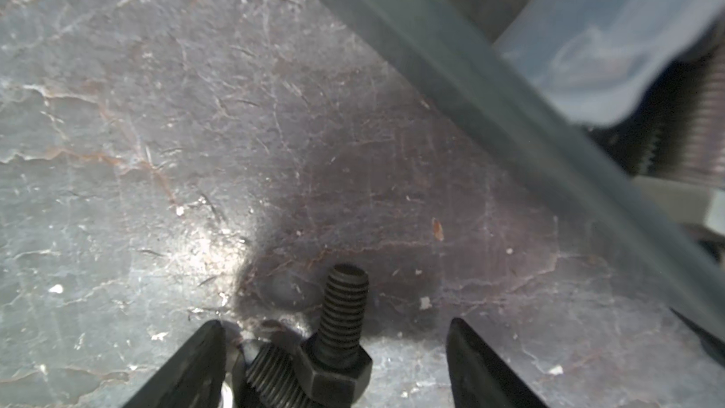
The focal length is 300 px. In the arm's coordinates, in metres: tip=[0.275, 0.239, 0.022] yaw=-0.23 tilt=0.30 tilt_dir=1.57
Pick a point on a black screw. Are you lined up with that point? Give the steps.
Black screw: at (335, 344)
Going straight down, the gripper lands at: (332, 341)
Gap right in the picture ≈ 0.001 m
Gap up in the picture ≈ 0.003 m
Picture right, in the arm's axes = (cos(yaw), sin(yaw)) = (cos(-0.23), sin(-0.23)) = (0.974, -0.228)
Picture up, in the arm's axes = (-sin(yaw), cos(yaw)) = (0.228, 0.974)
Move = gap right × picture right + gap up × picture up = 0.001 × (0.974, -0.228) + 0.003 × (0.228, 0.974) = (0.002, 0.003) m
New position = tip + move = (0.275, 0.239) + (0.002, 0.003) = (0.277, 0.242) m
Distance to move = √(0.002² + 0.003²) = 0.004 m
Lined up (within 0.02 m)? 0.004 < 0.02, so yes
